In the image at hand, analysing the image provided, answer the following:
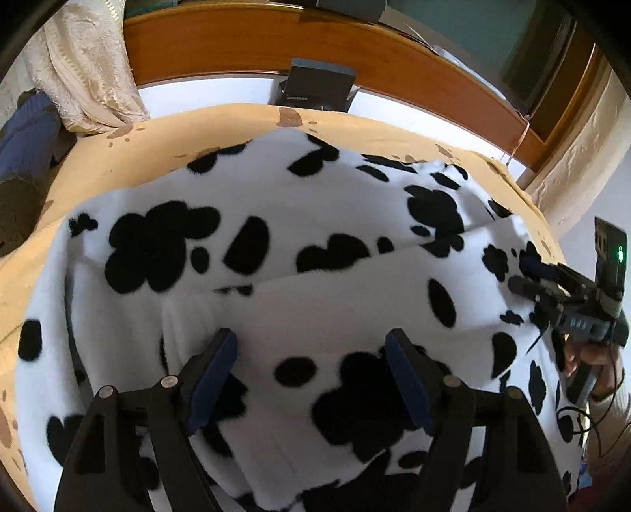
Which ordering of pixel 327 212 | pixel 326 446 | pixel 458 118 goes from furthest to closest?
pixel 458 118 → pixel 327 212 → pixel 326 446

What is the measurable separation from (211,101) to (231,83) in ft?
0.125

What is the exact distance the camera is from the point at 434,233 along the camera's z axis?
190 mm

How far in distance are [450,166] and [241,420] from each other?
0.348 m

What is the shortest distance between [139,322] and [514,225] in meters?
0.403

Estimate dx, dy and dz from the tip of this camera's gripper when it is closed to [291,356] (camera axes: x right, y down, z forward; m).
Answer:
(-0.009, 0.008, -0.019)

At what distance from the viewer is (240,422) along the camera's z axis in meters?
0.091

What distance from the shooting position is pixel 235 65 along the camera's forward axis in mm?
221

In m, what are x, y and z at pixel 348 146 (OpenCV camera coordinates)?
(0.047, -0.145, 0.264)

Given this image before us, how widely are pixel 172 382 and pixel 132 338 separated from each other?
5.5 cm

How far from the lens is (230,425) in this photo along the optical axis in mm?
89

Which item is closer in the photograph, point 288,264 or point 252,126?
point 288,264

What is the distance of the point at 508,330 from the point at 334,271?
0.501ft

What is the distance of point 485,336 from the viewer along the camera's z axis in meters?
0.136

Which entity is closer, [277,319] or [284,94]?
[277,319]

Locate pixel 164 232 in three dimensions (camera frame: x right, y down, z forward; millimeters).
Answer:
(-93, -23, 136)

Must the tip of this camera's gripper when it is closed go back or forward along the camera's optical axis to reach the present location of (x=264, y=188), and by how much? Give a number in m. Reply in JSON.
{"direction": "forward", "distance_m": 0.039}

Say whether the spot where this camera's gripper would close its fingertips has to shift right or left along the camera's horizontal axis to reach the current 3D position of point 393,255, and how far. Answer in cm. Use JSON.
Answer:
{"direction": "right", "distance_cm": 5.7}

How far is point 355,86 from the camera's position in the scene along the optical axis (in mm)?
278

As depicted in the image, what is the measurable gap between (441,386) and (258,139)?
210 millimetres

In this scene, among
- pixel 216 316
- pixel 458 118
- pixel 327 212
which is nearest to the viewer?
pixel 216 316

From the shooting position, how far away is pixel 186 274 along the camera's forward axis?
0.418 ft

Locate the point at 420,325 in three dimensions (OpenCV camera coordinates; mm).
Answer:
(68, 35, 135)

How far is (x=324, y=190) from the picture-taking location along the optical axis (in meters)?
0.181

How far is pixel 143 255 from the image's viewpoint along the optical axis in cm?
12.5

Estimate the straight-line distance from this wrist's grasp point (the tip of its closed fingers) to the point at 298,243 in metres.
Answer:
0.054

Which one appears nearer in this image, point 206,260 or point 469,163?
point 206,260
